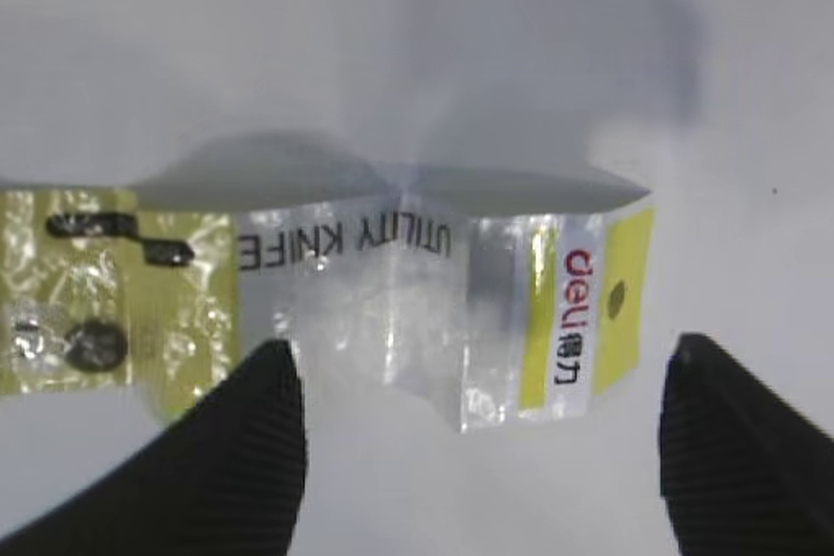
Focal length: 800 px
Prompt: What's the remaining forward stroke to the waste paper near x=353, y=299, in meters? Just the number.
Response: 0.029

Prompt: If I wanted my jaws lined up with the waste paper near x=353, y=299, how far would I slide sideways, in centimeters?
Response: left by 2.3

